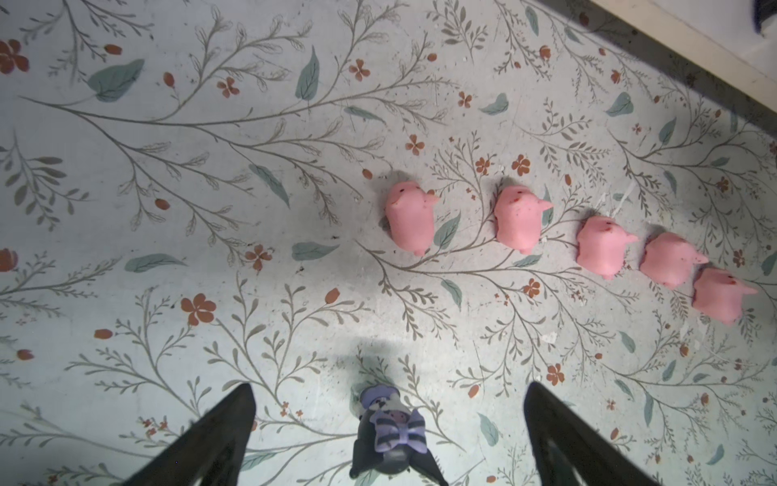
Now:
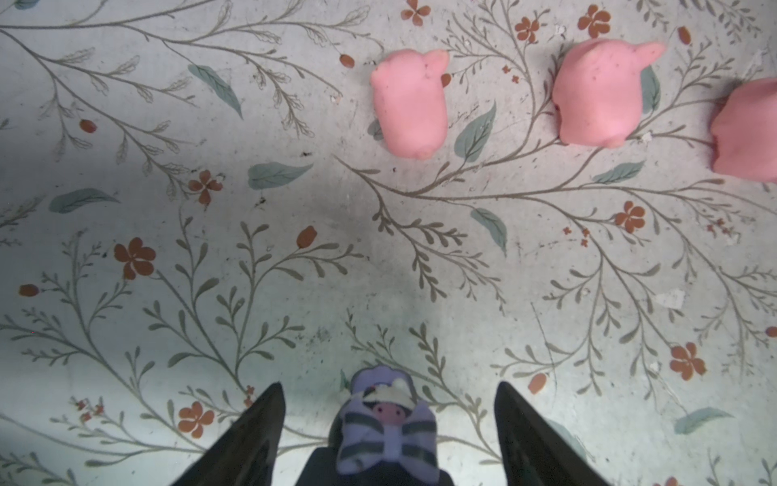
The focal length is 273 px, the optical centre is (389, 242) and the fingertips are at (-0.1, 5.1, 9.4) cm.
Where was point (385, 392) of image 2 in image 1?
[391, 403]
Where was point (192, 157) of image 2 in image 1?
[248, 234]
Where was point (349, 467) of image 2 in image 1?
[384, 448]
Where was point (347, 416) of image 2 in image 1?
[377, 420]
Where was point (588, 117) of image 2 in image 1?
[513, 236]
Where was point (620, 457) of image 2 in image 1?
[516, 433]
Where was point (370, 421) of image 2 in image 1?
[391, 422]
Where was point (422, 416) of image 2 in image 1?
[417, 418]
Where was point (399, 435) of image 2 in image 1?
[406, 429]
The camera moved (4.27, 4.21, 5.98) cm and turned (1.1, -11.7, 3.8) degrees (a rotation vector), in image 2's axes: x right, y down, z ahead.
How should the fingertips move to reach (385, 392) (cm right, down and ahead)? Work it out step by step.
Same point in image 1: (391, 403)
Lens distortion: small
Without the rotation = (391, 403) rotated by (-1.1, 11.7, -3.8) degrees = (459, 412)
Parallax in x = 459 - 385 = 74 px
Pixels from centre = 459 - 389 = 70 px
Depth = (focal length × move right - pixels from centre × move ahead) / parallax = (273 × 4.27 - 70 × 5.98) / 74 = (1165.71 - 418.6) / 74 = 747.11 / 74 = 10.1 cm
Right of the camera ≈ -0.1 cm
Down from the camera ≈ 5.2 cm
From the fingertips = (right, down, depth) - fingertips = (-0.1, 5.2, 10.1) - (-0.1, 5.1, 9.4) = (0.0, 0.1, 0.7) cm
If I closed now, would that point be between the fingertips? maybe
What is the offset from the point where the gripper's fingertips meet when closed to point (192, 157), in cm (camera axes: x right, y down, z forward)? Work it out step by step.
Same point in image 1: (248, 234)
Lens distortion: small
Without the rotation = (248, 234) rotated by (-1.1, 11.7, -3.8) degrees = (313, 247)
Parallax in x = 313 - 192 = 121 px
Pixels from centre = 313 - 389 = -76 px
Depth = (focal length × move right - pixels from centre × move ahead) / parallax = (273 × 4.27 - (-76) × 5.98) / 121 = (1165.71 - (-454.48)) / 121 = 1620.19 / 121 = 13.4 cm
Right of the camera ≈ -9.7 cm
Down from the camera ≈ -3.9 cm
From the fingertips = (right, down, depth) - fingertips = (-9.7, -3.9, 13.4) - (-0.1, 5.1, 9.4) = (-9.6, -9.0, 4.0) cm
If I closed now, would that point be between the fingertips? no
